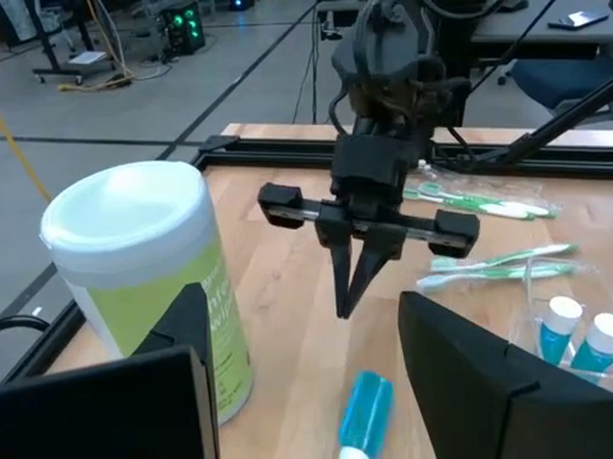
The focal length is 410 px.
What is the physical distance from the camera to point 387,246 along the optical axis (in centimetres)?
32.4

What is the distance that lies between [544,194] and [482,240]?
154 millimetres

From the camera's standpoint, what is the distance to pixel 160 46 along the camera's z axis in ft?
13.72

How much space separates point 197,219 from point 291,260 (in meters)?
0.28

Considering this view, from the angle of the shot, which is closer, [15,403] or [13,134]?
[15,403]

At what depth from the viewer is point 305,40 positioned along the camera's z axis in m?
4.69

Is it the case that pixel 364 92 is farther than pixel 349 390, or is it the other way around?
pixel 349 390

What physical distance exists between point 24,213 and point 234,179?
208.2 centimetres

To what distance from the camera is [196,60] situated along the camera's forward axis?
171.50 inches

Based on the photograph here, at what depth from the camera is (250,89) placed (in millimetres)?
3501

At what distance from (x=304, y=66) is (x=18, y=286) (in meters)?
3.05

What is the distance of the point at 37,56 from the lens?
4.84 meters

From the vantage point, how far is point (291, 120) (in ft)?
9.57

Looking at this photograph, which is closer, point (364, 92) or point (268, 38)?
point (364, 92)

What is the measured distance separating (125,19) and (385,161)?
5.12 m

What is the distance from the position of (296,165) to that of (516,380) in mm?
662

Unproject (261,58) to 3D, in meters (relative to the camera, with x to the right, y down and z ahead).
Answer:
(-0.467, -1.772, 4.274)

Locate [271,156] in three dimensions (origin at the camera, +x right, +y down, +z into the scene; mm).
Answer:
(-61, -128, 722)

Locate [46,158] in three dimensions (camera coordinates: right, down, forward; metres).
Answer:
(-1.749, -0.477, 2.762)

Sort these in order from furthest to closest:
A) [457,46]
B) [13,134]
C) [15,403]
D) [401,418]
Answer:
[13,134], [457,46], [401,418], [15,403]

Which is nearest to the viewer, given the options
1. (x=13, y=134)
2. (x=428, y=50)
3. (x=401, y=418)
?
(x=428, y=50)

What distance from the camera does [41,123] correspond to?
3274mm

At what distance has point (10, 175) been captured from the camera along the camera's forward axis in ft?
8.58
